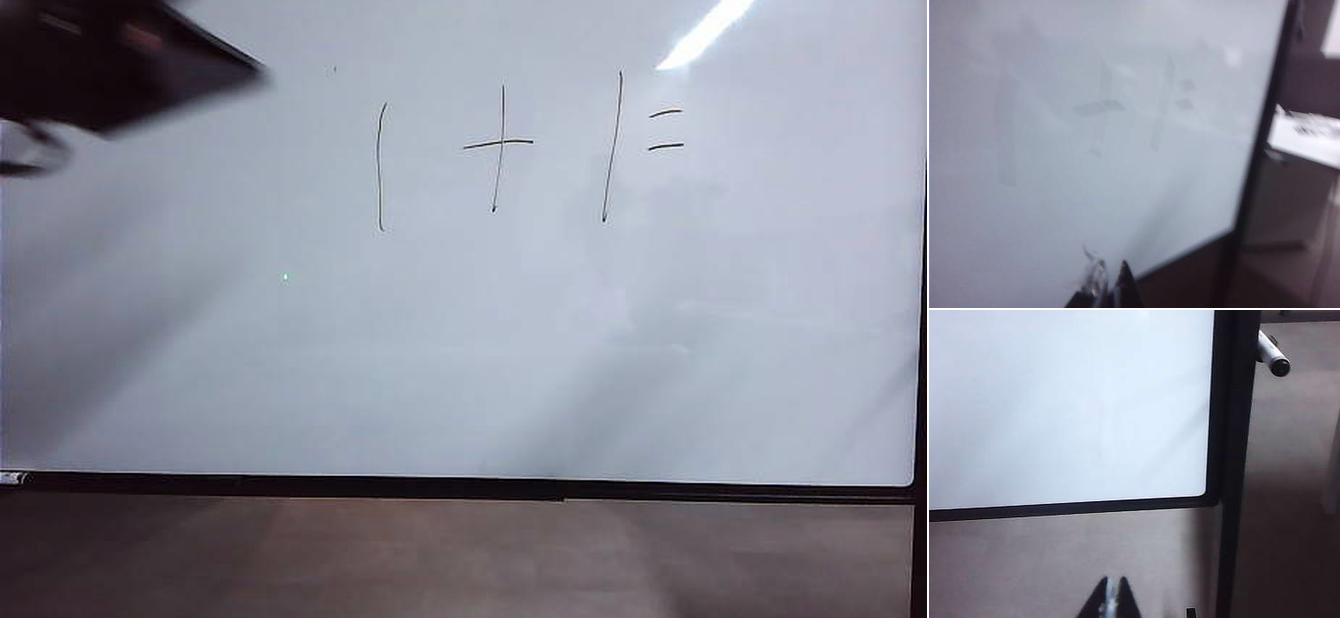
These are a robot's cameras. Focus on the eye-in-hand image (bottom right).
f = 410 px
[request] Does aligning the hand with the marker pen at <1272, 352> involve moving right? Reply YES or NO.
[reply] YES
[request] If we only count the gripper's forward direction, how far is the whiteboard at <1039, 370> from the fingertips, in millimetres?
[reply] 275 millimetres
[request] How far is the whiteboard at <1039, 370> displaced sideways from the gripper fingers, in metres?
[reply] 0.099 metres to the left
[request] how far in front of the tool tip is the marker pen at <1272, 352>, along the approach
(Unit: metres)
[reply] 0.280 metres
